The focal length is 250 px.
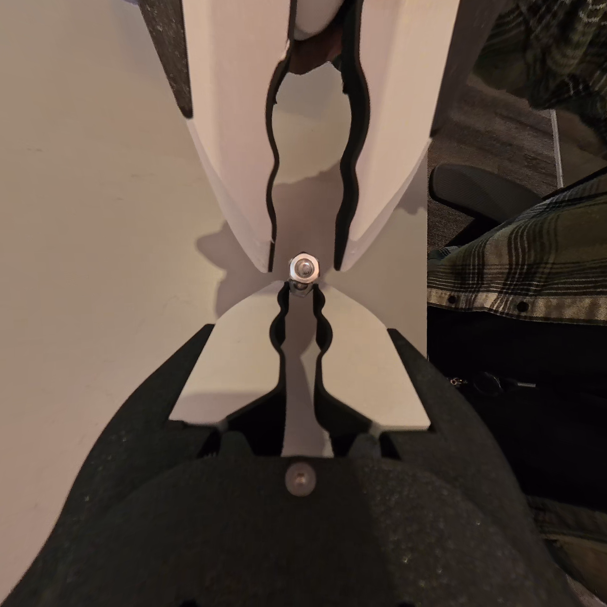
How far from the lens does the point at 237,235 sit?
98mm

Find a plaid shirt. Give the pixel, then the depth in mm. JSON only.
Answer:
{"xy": [519, 262], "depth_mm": 301}

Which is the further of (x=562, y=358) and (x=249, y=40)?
(x=562, y=358)

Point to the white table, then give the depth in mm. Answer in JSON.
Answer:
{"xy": [98, 229], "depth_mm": 228}

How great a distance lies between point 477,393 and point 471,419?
0.994 ft

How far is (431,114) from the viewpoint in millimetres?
78

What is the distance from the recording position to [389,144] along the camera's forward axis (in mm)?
81

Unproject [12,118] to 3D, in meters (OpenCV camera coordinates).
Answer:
(-0.260, -0.165, 0.228)

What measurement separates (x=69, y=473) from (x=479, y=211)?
58.2cm

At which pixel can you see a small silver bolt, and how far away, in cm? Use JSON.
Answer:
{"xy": [298, 291], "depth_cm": 13.4}

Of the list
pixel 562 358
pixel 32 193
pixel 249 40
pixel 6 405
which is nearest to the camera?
pixel 249 40

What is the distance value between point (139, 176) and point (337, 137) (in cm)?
22.5

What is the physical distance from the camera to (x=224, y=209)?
0.09 m

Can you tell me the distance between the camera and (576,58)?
0.609ft

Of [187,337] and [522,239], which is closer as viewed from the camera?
[187,337]

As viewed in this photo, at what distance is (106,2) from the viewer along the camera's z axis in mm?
271

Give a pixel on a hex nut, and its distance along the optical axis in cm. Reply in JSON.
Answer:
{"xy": [303, 269], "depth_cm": 11.8}

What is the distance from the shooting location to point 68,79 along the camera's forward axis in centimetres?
24.6

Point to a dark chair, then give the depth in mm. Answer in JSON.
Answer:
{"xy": [476, 190], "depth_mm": 417}

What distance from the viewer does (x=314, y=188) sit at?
11.42 inches

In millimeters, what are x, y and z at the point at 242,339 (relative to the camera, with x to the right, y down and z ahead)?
(-21, 12, 88)

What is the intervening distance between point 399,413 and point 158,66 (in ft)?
1.28
